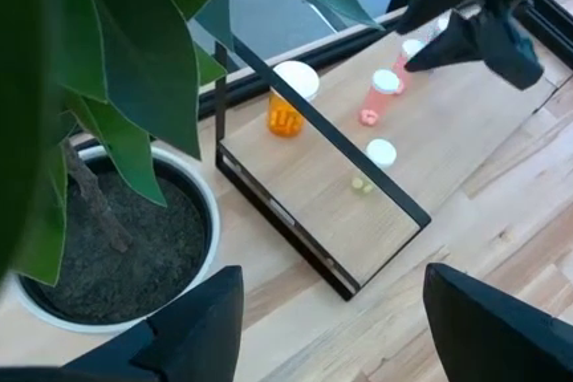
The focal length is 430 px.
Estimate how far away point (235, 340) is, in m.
0.095
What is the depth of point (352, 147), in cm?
28.5
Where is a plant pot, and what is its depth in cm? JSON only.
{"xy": [68, 307], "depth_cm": 27.0}
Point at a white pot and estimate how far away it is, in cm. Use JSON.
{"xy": [35, 307], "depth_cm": 24.8}
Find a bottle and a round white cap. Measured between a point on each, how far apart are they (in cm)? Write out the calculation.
Bottle: pixel (386, 80), depth ≈ 42.4 cm
Round white cap: pixel (297, 73), depth ≈ 40.0 cm
Offset across the image ≈ 8.8 cm
Depth offset = 42.4 - 40.0 = 2.4 cm
Total distance = √(offset across the image² + depth offset²) = √(8.8² + 2.4²) = 9.1 cm
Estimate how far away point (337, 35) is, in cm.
58.1
